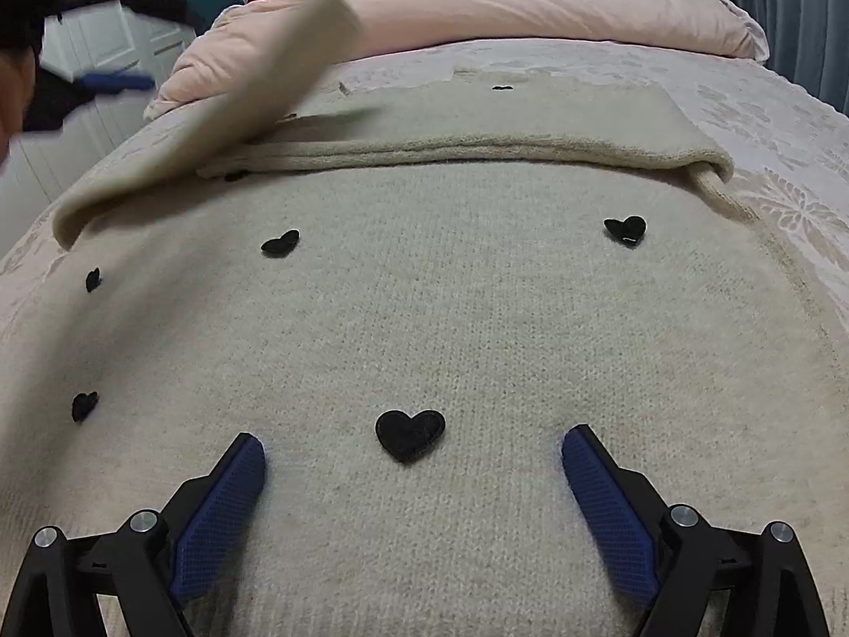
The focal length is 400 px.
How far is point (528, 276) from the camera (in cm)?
14.5
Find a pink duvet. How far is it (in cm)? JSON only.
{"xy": [420, 4], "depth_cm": 62.8}
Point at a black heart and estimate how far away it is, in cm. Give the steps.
Position in the image: (406, 436)
Edge pixels: (386, 450), (426, 410)
Apparent size = √((426 − 386)² + (450 − 410)²) = 57 px
Physical size ≈ 1.6 cm
Distance = focal length × physical size / apparent size = 400 × 1.6 / 57 = 11.2 cm
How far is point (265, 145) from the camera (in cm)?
27.1
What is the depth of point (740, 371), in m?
0.099
